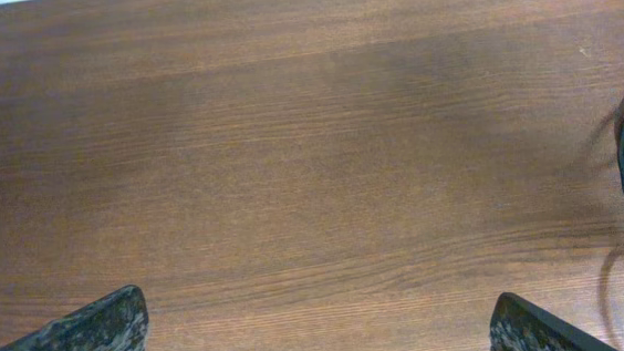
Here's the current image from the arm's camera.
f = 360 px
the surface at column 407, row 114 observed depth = 394 mm
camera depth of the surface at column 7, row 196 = 411 mm
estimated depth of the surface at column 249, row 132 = 406 mm
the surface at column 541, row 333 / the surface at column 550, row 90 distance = 399 mm
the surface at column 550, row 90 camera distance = 386 mm
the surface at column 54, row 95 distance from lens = 448 mm
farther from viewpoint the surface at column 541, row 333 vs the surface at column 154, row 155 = The surface at column 154, row 155
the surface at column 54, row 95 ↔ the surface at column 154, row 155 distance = 161 mm
